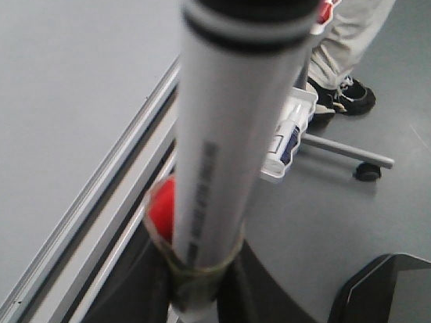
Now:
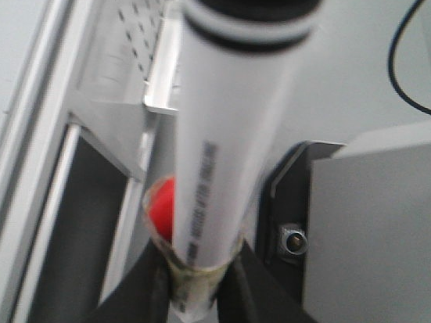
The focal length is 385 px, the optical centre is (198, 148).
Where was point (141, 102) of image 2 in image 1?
hidden
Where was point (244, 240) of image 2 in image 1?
on the gripper
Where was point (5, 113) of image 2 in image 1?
[146, 98]
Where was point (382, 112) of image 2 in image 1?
out of view
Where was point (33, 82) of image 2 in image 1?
[168, 86]
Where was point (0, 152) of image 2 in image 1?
[134, 125]
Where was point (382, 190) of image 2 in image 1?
out of view
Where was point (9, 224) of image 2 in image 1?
[119, 188]
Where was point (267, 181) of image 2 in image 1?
[345, 286]
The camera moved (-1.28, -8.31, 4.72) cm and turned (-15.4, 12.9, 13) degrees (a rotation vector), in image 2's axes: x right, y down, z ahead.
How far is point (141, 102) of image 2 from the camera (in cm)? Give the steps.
Same point in image 1: hidden, so can't triangulate
Depth ≈ 60.9 cm
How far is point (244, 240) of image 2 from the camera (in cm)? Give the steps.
Same point in image 1: it moves with the camera, so can't triangulate
Depth ≈ 10.3 cm
